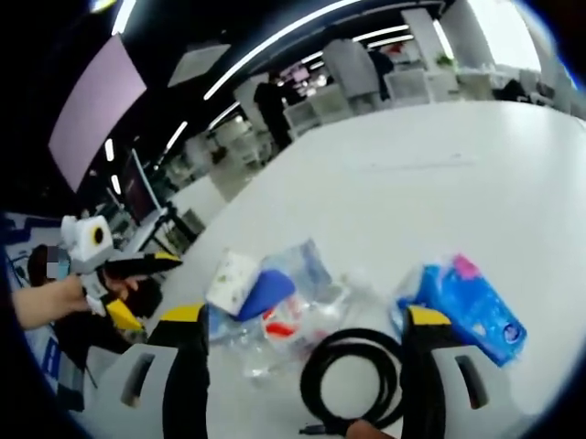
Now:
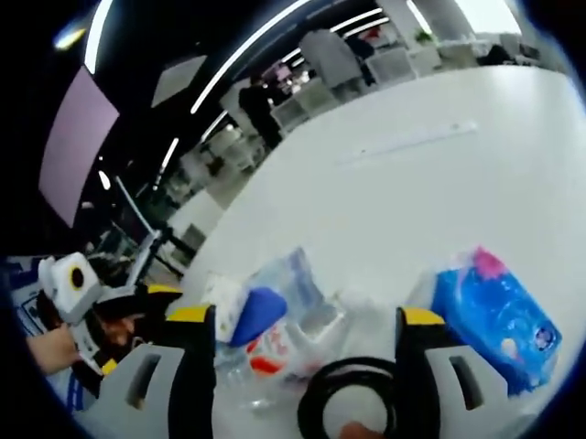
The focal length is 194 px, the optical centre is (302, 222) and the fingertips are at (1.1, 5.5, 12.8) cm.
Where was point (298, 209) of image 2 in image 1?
[308, 207]
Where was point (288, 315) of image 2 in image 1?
[297, 293]
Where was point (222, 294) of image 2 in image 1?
[239, 269]
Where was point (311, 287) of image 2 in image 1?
[320, 271]
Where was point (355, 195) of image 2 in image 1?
[362, 201]
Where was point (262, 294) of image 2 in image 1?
[271, 276]
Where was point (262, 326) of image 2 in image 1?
[270, 302]
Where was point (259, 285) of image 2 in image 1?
[269, 268]
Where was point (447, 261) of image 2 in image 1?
[432, 260]
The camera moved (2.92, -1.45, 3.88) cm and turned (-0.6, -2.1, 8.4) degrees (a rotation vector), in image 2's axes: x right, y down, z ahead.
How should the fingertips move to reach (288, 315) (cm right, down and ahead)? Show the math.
In image 1: (297, 293)
Lens distortion: small
Without the rotation = (297, 293) rotated by (0.6, 2.1, -8.4) degrees = (314, 290)
Disparity in x = 314 - 288 = 26 px
Pixels from centre = 314 - 302 = 12 px
Depth = (focal length * move right - pixels from centre * move ahead) / disparity = (194 * 2.92 - 12 * 3.88) / 26 = (566.48 - 46.56) / 26 = 519.92 / 26 = 20.0 cm
Right of the camera ~ -1.5 cm
Down from the camera ~ 10.3 cm
From the fingertips = (right, down, depth) - fingertips = (-1.5, 10.3, 20.0) - (1.1, 5.5, 12.8) = (-2.6, 4.8, 7.2) cm
Between the fingers? no
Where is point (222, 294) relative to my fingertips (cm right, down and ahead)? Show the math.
In image 1: (239, 269)
Lens distortion: too large to triangulate
Depth ~ 20.1 cm
Right of the camera ~ -9.2 cm
Down from the camera ~ 8.3 cm
From the fingertips = (right, down, depth) - fingertips = (-9.2, 8.3, 20.1) - (1.1, 5.5, 12.8) = (-10.3, 2.8, 7.3) cm
Between the fingers? no
